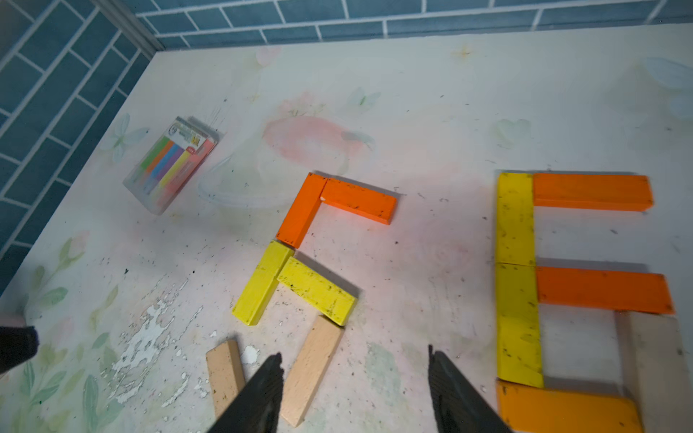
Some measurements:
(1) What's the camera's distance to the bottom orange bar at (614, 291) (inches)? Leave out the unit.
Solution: 7.8
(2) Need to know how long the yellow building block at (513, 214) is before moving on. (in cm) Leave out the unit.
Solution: 8.8
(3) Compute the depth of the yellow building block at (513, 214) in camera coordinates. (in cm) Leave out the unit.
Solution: 23.7
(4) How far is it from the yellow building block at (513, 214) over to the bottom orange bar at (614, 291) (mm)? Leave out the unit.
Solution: 91
